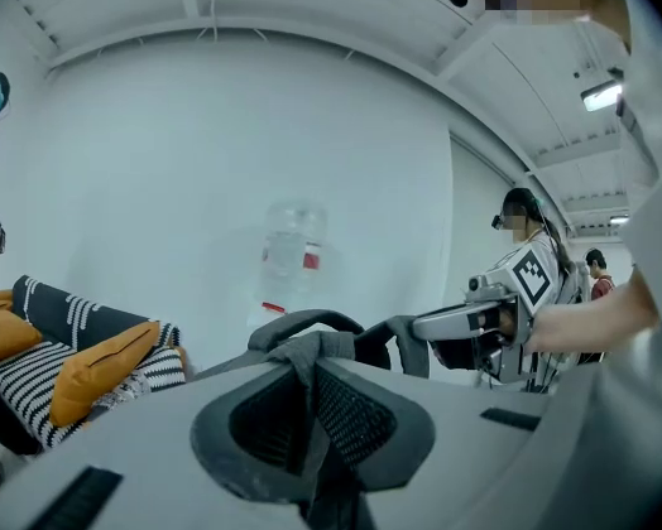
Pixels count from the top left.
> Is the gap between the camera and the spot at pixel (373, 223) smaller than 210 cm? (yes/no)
yes
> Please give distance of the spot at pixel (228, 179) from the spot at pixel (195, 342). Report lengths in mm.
916 mm
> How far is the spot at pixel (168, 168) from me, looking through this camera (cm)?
77.4 cm
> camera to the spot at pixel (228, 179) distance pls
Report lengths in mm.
882 mm
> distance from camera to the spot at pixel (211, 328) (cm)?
86.9 cm
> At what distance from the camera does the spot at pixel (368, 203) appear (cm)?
112.5 cm
